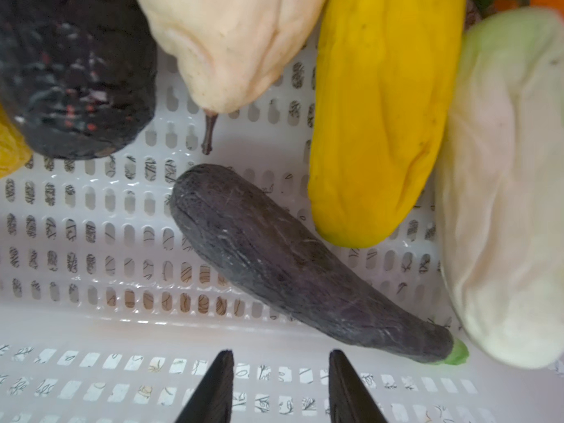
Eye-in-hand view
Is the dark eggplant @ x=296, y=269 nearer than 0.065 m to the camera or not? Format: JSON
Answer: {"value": false}
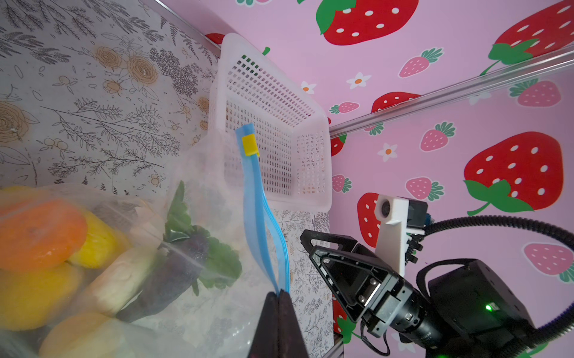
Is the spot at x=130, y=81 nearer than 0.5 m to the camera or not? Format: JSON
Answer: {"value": true}
